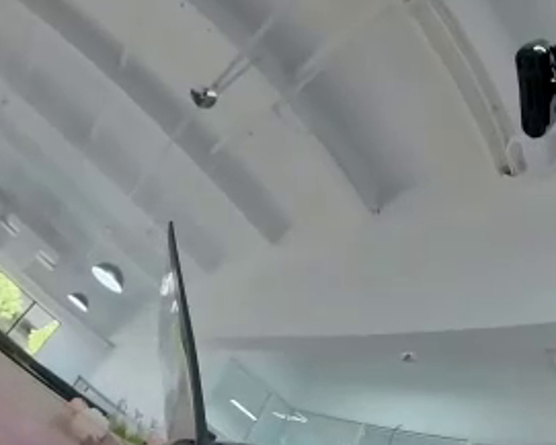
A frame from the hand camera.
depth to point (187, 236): 14.6 feet
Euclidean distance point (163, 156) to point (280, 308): 7.6 feet
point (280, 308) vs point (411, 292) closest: Point (411, 292)
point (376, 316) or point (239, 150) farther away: Point (239, 150)
